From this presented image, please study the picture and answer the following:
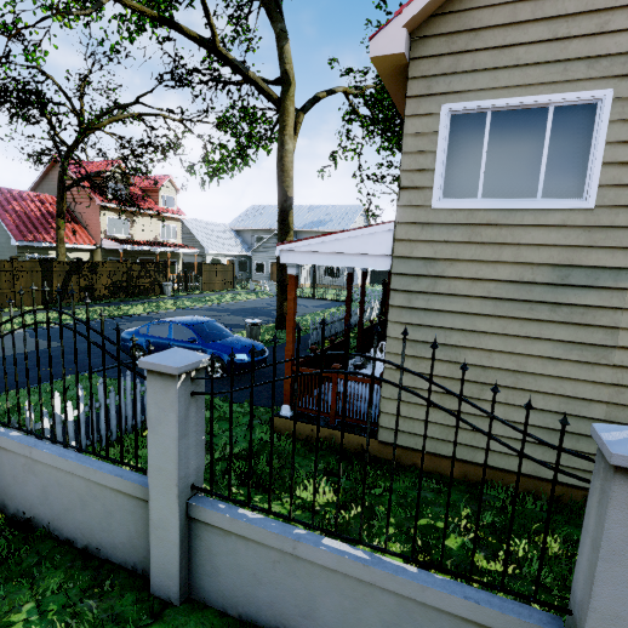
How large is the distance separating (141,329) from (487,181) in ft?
33.2

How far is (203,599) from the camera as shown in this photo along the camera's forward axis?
142 inches

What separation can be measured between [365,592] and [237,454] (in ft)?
12.2

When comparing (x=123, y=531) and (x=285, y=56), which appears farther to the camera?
(x=285, y=56)

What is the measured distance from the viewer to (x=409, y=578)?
2741 millimetres

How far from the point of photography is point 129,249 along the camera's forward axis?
28264mm

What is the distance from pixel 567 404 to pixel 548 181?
3.01 meters

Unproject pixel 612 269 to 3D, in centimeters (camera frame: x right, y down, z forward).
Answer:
(379, -56, 482)

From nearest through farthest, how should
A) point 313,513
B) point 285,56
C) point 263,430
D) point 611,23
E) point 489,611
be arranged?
1. point 489,611
2. point 313,513
3. point 611,23
4. point 263,430
5. point 285,56

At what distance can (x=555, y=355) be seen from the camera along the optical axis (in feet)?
17.0

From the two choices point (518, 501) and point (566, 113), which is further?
point (518, 501)

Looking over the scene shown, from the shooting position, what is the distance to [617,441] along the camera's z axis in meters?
2.09

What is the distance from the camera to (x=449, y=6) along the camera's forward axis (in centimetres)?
526

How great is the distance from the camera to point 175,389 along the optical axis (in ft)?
10.8

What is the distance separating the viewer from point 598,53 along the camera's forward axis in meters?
4.66

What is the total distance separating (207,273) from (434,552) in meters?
31.4

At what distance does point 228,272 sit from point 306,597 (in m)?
34.2

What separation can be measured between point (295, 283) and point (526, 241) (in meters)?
3.62

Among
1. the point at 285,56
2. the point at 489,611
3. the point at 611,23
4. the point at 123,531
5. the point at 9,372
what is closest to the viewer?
the point at 489,611

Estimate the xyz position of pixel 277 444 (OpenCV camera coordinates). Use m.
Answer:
(-0.62, 2.22, 6.57)

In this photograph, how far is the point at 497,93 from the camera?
514 centimetres

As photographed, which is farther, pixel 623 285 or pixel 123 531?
pixel 623 285

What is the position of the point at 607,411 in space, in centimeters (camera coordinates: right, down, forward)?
(390, 129, 499)
